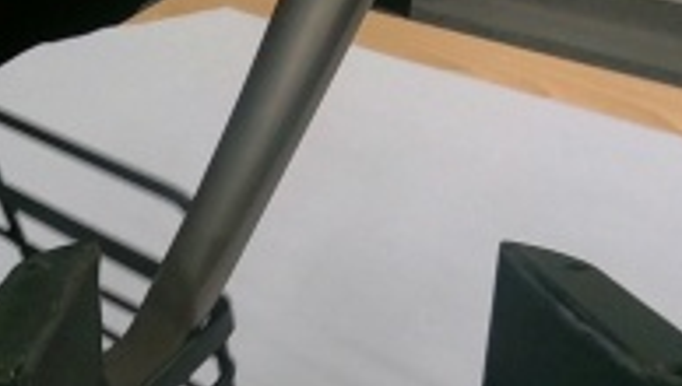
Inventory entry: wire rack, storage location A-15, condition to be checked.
delta depth the surface at 469,107 vs the surface at 297,201 (centimeters)?
About 5.9 centimetres
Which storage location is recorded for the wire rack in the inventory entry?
A-15
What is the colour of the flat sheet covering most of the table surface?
White
Give me the range from the camera to the surface at 251,328. I need it in centimeters.
About 29.7 centimetres
Along the viewing direction, how far away is the spot near 261,114 (centimeters)?
About 11.8 centimetres
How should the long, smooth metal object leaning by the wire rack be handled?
It should be gripped firmly around its shaft and lifted slowly so that it does not catch on the wires.
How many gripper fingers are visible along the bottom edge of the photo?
Two
